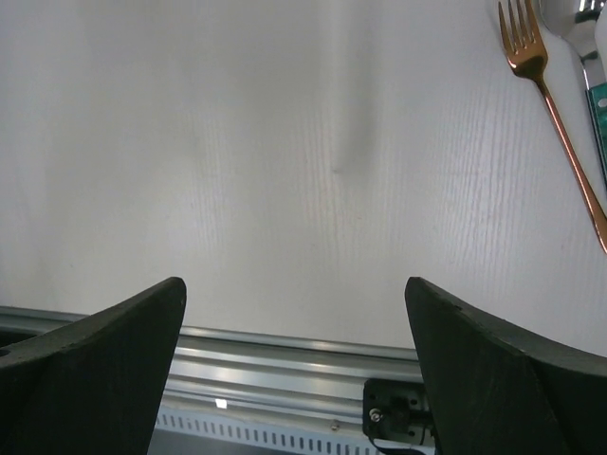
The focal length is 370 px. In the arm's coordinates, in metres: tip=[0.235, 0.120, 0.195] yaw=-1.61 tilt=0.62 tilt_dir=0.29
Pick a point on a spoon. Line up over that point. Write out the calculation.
Spoon: at (570, 19)
Where the gripper would land: (345, 194)
Offset right in the image ≈ 0.148 m
Offset up in the image ≈ 0.130 m
Image right, in the arm's axes = (cos(yaw), sin(yaw)) = (cos(-1.61), sin(-1.61)) = (-0.039, -0.999)
Image up, in the arm's axes = (-sin(yaw), cos(yaw)) = (0.999, -0.039)
Move = offset right × image right + offset up × image up = 0.148 × (-0.039, -0.999) + 0.130 × (0.999, -0.039) = (0.124, -0.153) m
New position = tip + move = (0.235, 0.120) + (0.124, -0.153) = (0.359, -0.033) m
Length of the move = √(0.124² + (-0.153)²) = 0.197 m
Lined up before the move (within 0.02 m)? 0.197 ≥ 0.02, so no
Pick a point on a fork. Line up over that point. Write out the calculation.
Fork: at (524, 45)
Where the gripper would land: (345, 194)
Offset right in the image ≈ 0.123 m
Offset up in the image ≈ 0.115 m
Image right, in the arm's axes = (cos(yaw), sin(yaw)) = (cos(-1.61), sin(-1.61)) = (-0.039, -0.999)
Image up, in the arm's axes = (-sin(yaw), cos(yaw)) = (0.999, -0.039)
Move = offset right × image right + offset up × image up = 0.123 × (-0.039, -0.999) + 0.115 × (0.999, -0.039) = (0.110, -0.127) m
New position = tip + move = (0.235, 0.120) + (0.110, -0.127) = (0.345, -0.007) m
Length of the move = √(0.110² + (-0.127)²) = 0.168 m
Lined up before the move (within 0.02 m)? 0.168 ≥ 0.02, so no
